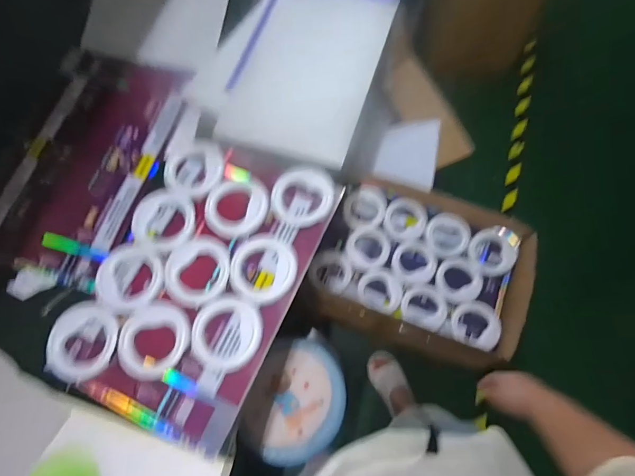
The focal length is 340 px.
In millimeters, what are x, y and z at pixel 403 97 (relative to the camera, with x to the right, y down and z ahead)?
(377, -607, 1486)

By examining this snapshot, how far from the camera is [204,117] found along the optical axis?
83.1 centimetres

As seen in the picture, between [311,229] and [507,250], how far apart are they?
66.2 centimetres

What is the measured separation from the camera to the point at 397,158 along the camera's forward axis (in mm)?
1351

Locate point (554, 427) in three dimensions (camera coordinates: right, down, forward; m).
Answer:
(0.296, 0.237, 0.411)

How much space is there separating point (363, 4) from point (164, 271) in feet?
2.611

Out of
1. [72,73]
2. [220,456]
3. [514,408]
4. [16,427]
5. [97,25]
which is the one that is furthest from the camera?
[97,25]

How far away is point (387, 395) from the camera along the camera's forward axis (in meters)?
1.251

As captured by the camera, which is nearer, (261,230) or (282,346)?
(261,230)

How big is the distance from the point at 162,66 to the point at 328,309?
0.817 metres

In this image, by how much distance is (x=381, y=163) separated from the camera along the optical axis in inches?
53.95

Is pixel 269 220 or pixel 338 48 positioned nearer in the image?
pixel 269 220

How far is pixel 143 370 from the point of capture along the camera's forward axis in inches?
25.29

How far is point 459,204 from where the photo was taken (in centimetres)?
107.2

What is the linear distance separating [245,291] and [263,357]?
0.433 ft

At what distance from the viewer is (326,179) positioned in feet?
2.452

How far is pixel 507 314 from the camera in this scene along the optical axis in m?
0.943

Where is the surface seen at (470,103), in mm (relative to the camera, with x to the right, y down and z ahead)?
(780, -676, 1726)

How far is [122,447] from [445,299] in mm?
849

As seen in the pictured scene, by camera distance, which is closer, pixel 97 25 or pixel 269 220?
pixel 269 220

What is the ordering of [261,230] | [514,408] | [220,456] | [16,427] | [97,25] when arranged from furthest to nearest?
[97,25] → [16,427] → [261,230] → [220,456] → [514,408]

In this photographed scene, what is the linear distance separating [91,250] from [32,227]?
167mm

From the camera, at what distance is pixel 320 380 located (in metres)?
0.852
